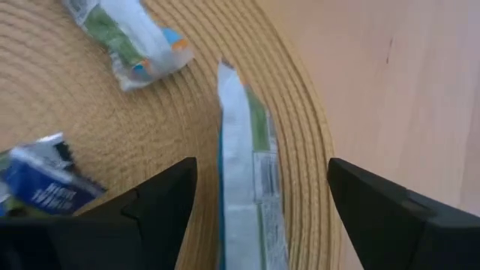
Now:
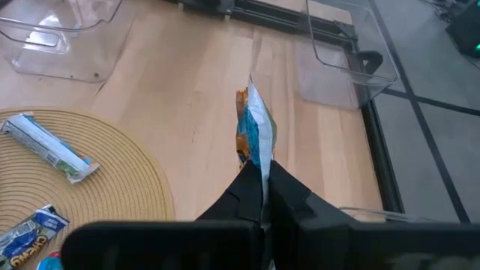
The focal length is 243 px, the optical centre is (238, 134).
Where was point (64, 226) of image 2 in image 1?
[92, 199]
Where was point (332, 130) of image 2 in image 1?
out of view
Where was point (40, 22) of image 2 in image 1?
out of view
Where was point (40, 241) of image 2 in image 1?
hidden
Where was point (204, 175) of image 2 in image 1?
[398, 147]
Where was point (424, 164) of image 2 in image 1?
out of view
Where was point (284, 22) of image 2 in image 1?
out of view
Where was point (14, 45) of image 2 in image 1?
out of view
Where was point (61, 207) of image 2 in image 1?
[88, 143]
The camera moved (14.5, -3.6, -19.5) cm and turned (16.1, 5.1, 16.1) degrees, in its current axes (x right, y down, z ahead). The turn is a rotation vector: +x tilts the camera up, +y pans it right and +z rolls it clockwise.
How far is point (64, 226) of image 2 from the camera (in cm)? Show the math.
Same point in image 1: (92, 199)
Lens distortion: small
Without the rotation = (92, 199) rotated by (-16.1, -5.1, -16.1) degrees = (74, 340)
Parallax in y = 340 - 226 = 114 px
Pixels from centre = 340 - 134 = 206 px
Depth = (focal length * move down - pixels from centre * move ahead) / parallax = (243 * (-3.6) - 206 * (-19.5)) / 114 = (-874.8 - (-4017)) / 114 = 3142.2 / 114 = 27.6 cm
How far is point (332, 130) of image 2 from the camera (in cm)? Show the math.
Same point in image 1: out of view, so can't triangulate
Estimated depth ≈ 44.9 cm
